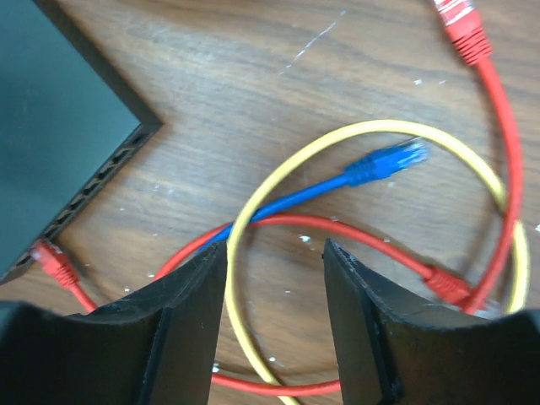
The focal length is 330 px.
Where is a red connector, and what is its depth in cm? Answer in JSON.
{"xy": [55, 261], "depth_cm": 21.0}
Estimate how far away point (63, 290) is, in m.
0.233
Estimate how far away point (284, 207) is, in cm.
18.8
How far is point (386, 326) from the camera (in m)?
0.064
